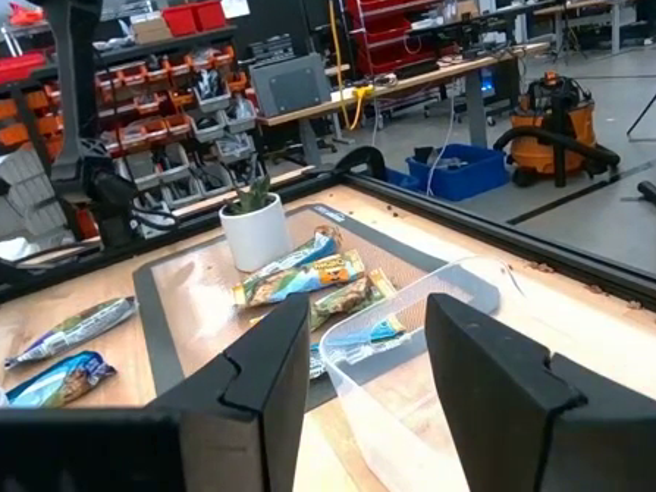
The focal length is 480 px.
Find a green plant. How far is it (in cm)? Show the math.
Position in the image: (254, 199)
Edges: (228, 208), (268, 190)
Span in the image = sqrt((268 - 228)^2 + (208 - 190)^2) = 44 px
Physical span: about 5.4 cm
Distance from the camera = focal length * physical span / span in the image = 480 * 5.4 / 44 = 58.9 cm
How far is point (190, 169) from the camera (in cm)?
234.1
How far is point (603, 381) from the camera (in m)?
0.07
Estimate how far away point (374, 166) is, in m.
0.82
